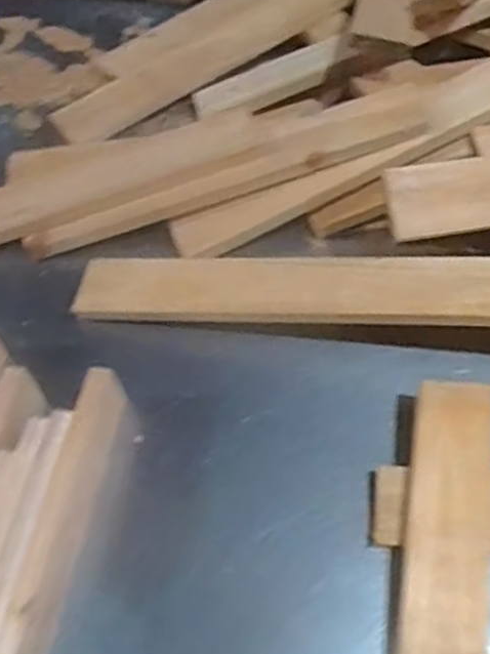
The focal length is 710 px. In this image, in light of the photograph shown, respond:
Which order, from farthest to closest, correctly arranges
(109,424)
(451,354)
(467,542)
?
1. (451,354)
2. (109,424)
3. (467,542)

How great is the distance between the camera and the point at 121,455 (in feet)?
2.270

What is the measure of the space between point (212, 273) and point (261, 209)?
3.85 inches

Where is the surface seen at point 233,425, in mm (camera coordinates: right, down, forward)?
(-11, 94, 686)

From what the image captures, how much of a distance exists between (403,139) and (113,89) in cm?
41.5

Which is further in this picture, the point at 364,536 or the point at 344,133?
the point at 344,133

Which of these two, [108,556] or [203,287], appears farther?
[203,287]

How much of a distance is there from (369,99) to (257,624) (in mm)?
575

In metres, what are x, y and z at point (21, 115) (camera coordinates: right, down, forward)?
(-0.303, -0.288, 0.972)

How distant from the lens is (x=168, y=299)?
739 mm

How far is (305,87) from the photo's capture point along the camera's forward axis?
0.893 m

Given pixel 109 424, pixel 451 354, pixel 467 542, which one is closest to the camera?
pixel 467 542

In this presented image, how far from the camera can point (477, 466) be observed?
60.5 cm

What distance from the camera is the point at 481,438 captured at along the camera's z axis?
2.008 feet

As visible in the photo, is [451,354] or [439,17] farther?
[439,17]

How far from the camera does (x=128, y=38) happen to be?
1008 millimetres

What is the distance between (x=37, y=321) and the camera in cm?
77.5

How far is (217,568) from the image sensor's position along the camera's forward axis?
0.630 metres

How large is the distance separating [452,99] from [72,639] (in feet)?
2.178

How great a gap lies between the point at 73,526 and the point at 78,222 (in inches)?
13.89

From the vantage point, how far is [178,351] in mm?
743

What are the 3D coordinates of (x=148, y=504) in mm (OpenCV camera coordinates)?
(-87, 160, 658)

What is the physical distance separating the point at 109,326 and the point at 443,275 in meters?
0.354
